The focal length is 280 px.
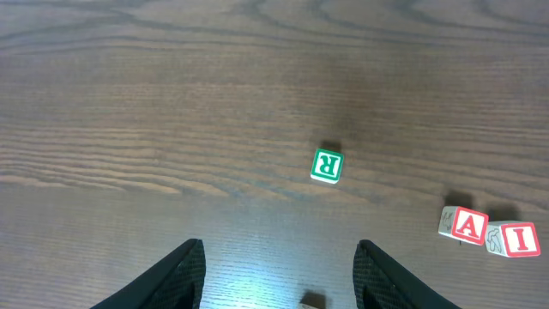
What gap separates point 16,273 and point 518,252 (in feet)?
1.839

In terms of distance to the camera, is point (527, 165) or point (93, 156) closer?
point (527, 165)

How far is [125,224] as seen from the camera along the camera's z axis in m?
0.340

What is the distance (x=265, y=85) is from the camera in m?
0.351

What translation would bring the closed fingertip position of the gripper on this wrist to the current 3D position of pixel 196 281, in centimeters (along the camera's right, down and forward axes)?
(-2.5, 0.7, -0.6)

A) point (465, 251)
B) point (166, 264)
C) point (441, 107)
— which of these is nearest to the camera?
point (166, 264)

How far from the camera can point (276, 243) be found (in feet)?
1.035

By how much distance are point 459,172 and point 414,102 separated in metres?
0.093

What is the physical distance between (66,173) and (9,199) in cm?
8.4

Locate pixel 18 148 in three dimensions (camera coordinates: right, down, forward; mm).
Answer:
(-354, -9, 378)

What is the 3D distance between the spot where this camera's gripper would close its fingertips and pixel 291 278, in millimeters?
236

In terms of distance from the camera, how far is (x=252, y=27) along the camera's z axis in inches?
14.49

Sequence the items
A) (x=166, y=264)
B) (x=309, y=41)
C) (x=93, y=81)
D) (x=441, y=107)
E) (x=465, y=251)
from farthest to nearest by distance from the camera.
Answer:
(x=93, y=81), (x=309, y=41), (x=441, y=107), (x=465, y=251), (x=166, y=264)

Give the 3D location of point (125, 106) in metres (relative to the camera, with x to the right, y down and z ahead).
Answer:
(-0.201, -0.064, 0.369)

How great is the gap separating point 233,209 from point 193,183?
60mm

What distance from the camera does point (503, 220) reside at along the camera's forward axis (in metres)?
0.291

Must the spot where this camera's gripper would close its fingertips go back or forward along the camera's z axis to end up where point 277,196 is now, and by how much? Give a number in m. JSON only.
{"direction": "forward", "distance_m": 0.229}

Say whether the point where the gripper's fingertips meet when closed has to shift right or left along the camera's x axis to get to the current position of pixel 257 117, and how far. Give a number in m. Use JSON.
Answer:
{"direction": "left", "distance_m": 0.022}

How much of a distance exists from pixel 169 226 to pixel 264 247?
0.387 ft

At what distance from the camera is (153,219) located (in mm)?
337

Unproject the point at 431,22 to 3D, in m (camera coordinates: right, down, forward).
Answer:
(0.191, -0.163, 0.340)

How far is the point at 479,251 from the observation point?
0.948ft

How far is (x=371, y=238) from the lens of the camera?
304mm

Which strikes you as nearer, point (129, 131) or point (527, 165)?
point (527, 165)

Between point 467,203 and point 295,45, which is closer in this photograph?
point 467,203

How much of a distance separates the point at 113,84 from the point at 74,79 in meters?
0.063

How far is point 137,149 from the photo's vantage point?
1.169ft
